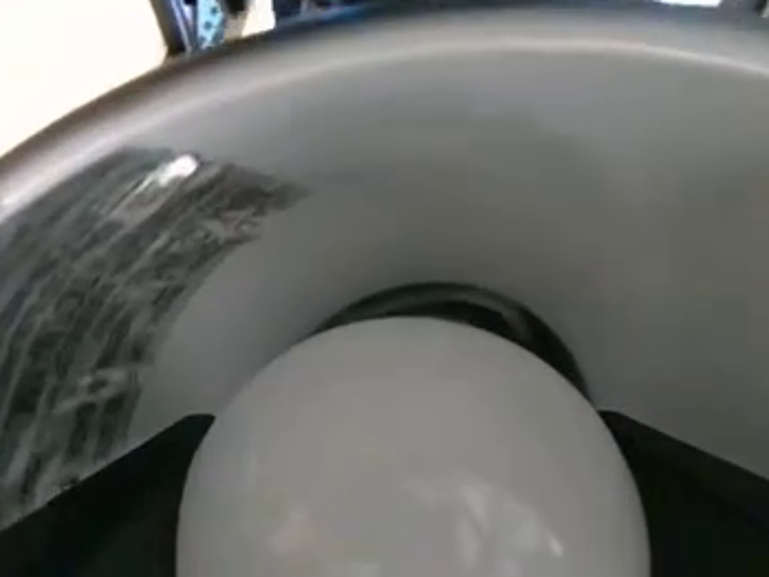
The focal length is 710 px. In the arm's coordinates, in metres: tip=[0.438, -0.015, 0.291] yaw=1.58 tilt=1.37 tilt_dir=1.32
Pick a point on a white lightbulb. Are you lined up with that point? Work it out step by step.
White lightbulb: at (417, 549)
Where the gripper would land, going straight down: left of the image
Gap right in the image ~ -0.033 m, after correcting for the viewing angle (in raw pixels, the point is right of the landing spot)
Gap up in the image ~ 0.018 m
Image right, in the arm's axes = (cos(yaw), sin(yaw)) = (cos(1.58), sin(1.58)) = (-0.009, 1.000)
Image up, in the arm's axes = (-sin(yaw), cos(yaw)) = (-1.000, -0.009)
Move = gap right * image right + gap up * image up = -0.033 * (-0.009, 1.000) + 0.018 * (-1.000, -0.009) = (-0.018, -0.033) m
Target = tip + move = (0.438, -0.015) + (-0.018, -0.033) = (0.420, -0.048) m
Length of the move = sqrt((-0.018)**2 + (-0.033)**2) = 0.038 m
Lined up (within 0.02 m)? 0.038 >= 0.02, so no
